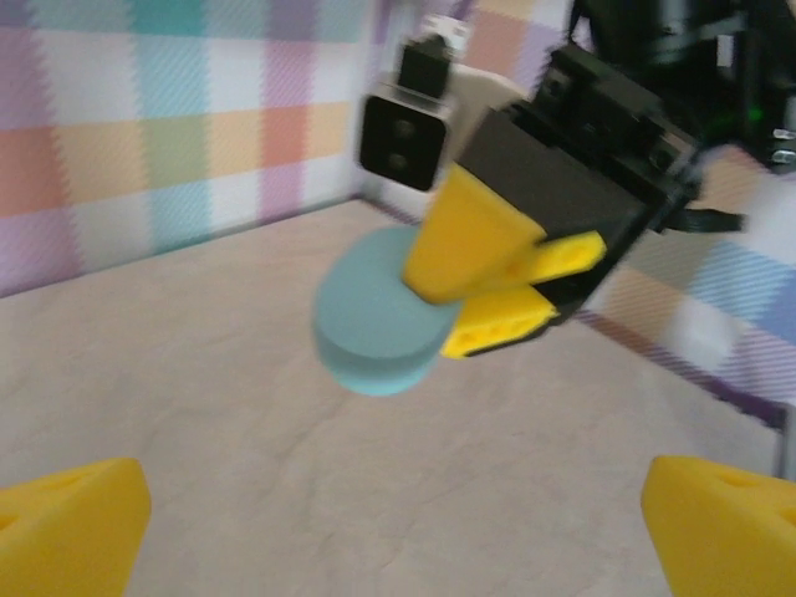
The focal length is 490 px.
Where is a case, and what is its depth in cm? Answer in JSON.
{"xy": [373, 317], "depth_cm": 13.7}
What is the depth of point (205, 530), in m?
0.356
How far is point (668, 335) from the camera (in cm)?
70.3
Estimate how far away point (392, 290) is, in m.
0.144
